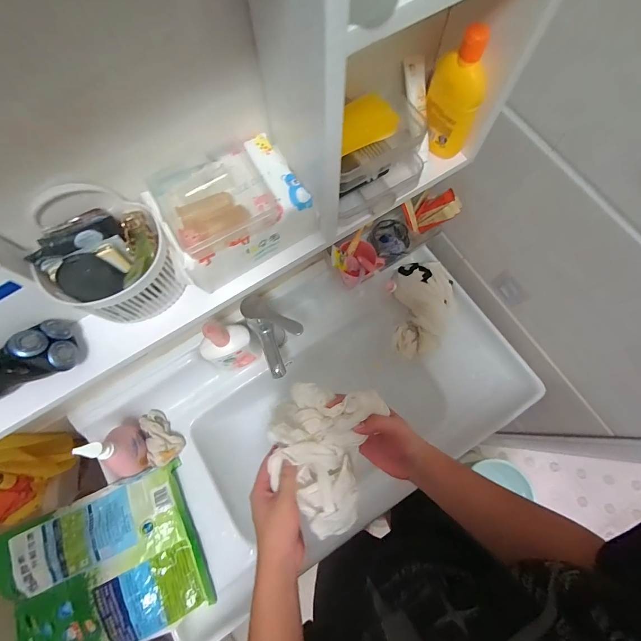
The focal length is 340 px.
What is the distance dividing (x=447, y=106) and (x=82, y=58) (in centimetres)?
36.0

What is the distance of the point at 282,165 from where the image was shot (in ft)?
1.145

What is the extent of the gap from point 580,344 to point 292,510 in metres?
0.539

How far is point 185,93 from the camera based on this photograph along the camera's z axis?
33.8 cm

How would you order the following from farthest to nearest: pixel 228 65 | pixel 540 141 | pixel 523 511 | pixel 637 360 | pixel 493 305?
pixel 493 305, pixel 637 360, pixel 540 141, pixel 523 511, pixel 228 65

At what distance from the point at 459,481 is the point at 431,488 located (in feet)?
0.123

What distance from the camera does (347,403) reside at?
447mm

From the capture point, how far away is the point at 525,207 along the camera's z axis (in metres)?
0.533

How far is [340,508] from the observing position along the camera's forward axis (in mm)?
438

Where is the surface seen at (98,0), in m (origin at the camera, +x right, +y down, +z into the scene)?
(-0.179, -0.259, 0.276)

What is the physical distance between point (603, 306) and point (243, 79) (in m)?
0.568

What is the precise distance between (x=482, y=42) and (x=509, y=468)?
3.940ft

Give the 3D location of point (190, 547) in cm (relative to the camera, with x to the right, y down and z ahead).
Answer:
(-23.0, 40.2, 60.4)

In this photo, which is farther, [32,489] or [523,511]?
[32,489]

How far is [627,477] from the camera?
1.323 m

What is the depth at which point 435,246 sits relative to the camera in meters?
0.786

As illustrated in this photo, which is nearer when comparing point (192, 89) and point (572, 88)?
point (192, 89)

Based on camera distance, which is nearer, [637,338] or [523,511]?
[523,511]

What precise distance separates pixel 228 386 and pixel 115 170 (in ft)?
1.641

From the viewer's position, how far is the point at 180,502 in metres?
0.629

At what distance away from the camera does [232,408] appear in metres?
0.760

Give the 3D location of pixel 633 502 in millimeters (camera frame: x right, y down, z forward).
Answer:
(1216, 705, 1324)

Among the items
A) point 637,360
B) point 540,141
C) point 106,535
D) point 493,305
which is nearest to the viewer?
point 540,141
